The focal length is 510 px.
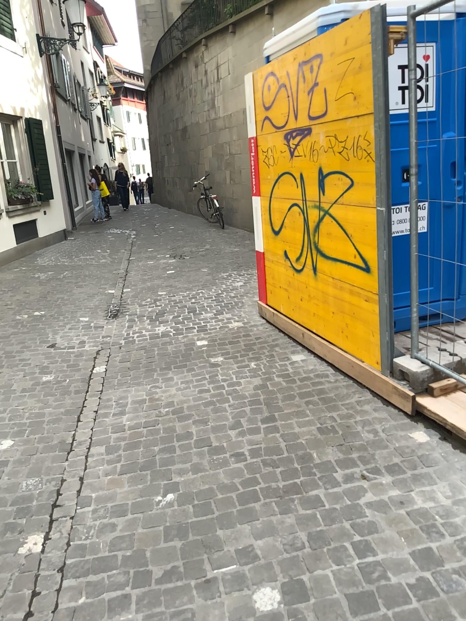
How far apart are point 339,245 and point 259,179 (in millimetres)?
1354

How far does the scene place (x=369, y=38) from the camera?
2.65 meters

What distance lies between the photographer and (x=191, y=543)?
212 centimetres

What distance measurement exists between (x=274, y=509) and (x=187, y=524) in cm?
39

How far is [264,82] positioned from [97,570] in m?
3.52

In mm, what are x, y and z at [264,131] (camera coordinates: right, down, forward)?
(263, -1393, 4152)

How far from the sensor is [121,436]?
300 centimetres

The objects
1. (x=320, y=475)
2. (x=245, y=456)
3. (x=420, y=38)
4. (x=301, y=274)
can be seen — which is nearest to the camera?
(x=320, y=475)

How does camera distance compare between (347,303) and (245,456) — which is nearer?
(245,456)

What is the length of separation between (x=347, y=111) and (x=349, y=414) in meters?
1.75

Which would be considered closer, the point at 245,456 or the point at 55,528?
the point at 55,528

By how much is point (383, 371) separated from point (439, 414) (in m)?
0.47

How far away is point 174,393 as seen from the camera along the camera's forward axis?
11.5 ft

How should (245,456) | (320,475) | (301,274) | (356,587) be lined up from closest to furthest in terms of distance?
1. (356,587)
2. (320,475)
3. (245,456)
4. (301,274)

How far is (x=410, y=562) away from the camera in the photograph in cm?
190

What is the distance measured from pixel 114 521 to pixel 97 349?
7.51 feet

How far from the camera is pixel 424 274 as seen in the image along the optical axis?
3896 millimetres

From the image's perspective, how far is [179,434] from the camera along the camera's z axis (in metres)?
2.97

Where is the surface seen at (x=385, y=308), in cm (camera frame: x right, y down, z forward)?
(90, 3, 300)

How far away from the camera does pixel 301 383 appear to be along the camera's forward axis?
344 centimetres

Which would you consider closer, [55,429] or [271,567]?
[271,567]

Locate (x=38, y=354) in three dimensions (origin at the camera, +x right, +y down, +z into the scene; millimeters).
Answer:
(-1632, 427, 4352)

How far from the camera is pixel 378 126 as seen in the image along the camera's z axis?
8.90ft
